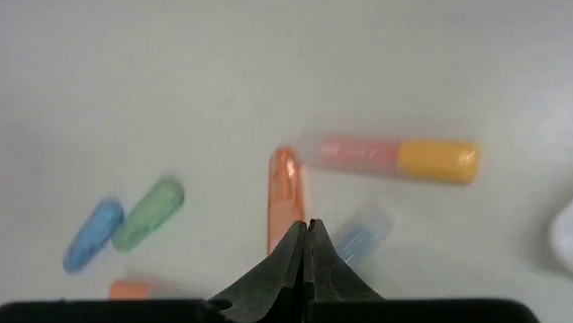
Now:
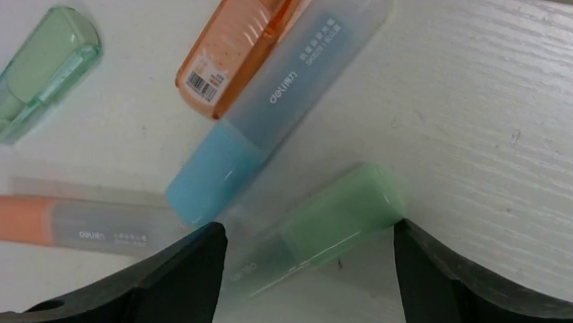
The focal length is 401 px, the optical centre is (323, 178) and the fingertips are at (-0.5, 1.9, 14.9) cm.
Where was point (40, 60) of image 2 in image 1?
[152, 206]
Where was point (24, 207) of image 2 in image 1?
[133, 289]
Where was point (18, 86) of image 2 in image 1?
[138, 220]
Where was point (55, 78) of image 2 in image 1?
[158, 216]
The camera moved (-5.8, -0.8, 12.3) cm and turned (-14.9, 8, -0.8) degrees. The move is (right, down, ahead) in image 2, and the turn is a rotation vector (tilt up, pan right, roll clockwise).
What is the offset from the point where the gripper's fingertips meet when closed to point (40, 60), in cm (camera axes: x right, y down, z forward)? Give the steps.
Match in image 1: (152, 206)
Lens distortion: small, but there's too little parallax to triangulate reliably
Estimated depth: about 17.4 cm
Right of the camera: about -12.5 cm
Down from the camera: about -5.2 cm
Offset = (right, down, depth) - fingertips = (-12.5, -5.2, 17.4) - (-0.5, 1.9, 14.9) = (-12.0, -7.1, 2.5) cm
Is that point where the fingertips would close? no
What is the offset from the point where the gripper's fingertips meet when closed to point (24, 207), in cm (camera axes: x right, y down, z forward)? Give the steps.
Match in image 1: (133, 289)
Lens distortion: small
With the camera's turn undone = (133, 289) rotated by (14.9, -8, 0.8) degrees = (67, 183)
Parallax in x = 67 - 24 = 43 px
Pixels from centre = 67 - 323 = -256 px
Depth = (focal length * move right - pixels from centre * move ahead) / parallax = (401 * (-5.8) - (-256) * 12.3) / 43 = (-2325.8 - (-3148.8)) / 43 = 823 / 43 = 19.1 cm
Right of the camera: about -14.4 cm
Down from the camera: about 1.4 cm
Offset = (right, down, depth) - fingertips = (-14.4, 1.4, 19.1) - (-0.5, 1.9, 14.9) = (-13.9, -0.5, 4.2) cm
Is that point where the fingertips would close? no
